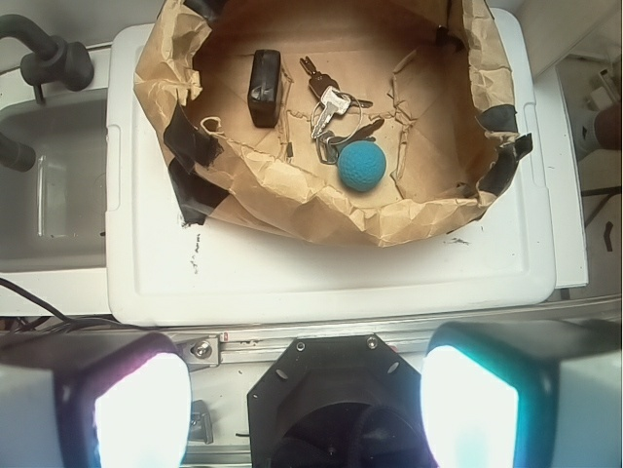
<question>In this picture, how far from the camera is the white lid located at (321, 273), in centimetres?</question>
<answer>I'd estimate 27 cm.</answer>
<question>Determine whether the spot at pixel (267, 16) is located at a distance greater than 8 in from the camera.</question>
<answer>yes</answer>
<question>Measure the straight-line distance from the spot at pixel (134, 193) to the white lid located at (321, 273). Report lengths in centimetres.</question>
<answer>Looks like 18 cm.</answer>
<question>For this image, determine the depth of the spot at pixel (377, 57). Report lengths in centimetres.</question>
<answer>Somewhere near 29 cm.</answer>
